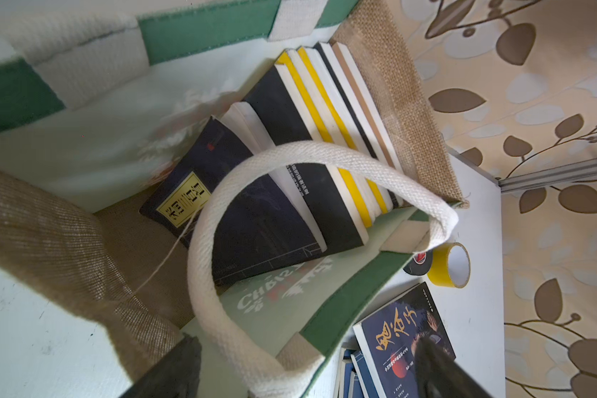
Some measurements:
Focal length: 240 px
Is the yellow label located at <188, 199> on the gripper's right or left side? Left
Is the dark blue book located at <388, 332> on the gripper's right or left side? Right
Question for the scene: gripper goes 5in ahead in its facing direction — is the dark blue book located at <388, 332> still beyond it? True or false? True
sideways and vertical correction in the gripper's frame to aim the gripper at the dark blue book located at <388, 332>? 0.137m to the right, 0.261m down
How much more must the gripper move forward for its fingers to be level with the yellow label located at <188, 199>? 0.169m
